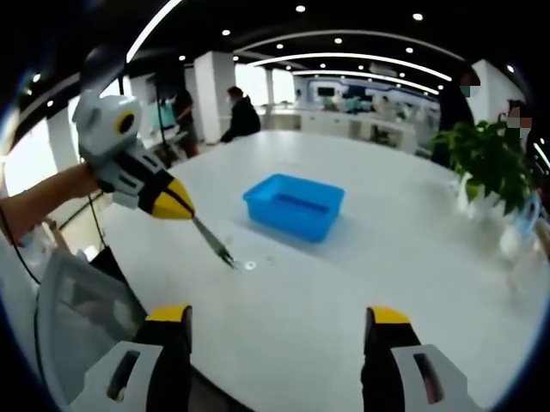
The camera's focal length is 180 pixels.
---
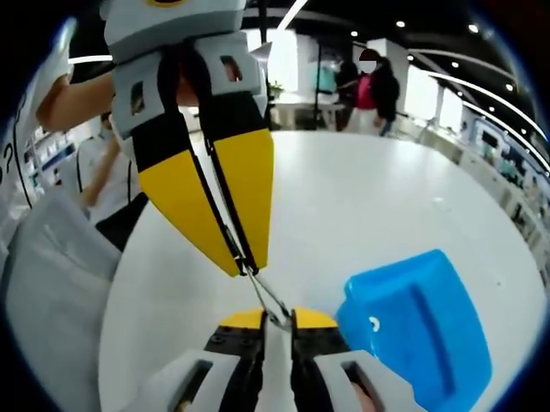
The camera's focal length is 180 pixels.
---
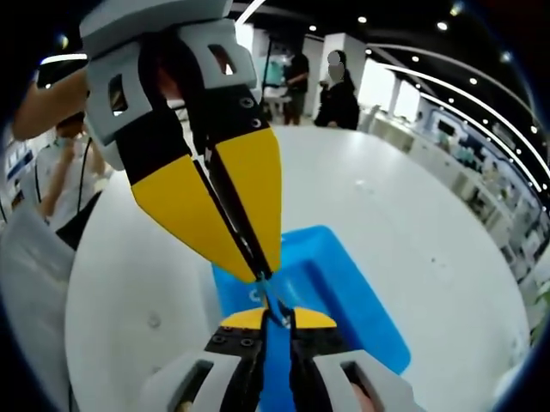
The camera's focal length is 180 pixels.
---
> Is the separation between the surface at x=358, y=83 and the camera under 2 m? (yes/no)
No
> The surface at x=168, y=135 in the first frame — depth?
About 1.76 m
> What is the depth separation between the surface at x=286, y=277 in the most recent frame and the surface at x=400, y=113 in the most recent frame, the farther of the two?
About 3.25 m
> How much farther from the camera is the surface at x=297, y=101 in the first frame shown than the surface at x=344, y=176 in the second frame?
4.33 m
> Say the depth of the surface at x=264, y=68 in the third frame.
About 1.27 m
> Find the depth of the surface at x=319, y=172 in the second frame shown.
About 0.36 m
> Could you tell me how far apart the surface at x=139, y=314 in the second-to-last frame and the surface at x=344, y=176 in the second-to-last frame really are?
About 0.40 m
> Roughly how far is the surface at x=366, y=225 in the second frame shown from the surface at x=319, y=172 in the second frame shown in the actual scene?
About 0.16 m
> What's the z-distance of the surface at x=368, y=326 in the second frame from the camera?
About 0.10 m
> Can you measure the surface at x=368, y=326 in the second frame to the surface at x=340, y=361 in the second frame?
About 0.06 m
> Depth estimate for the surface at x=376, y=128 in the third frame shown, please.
About 2.38 m
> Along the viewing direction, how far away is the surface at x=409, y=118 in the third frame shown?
About 3.46 m
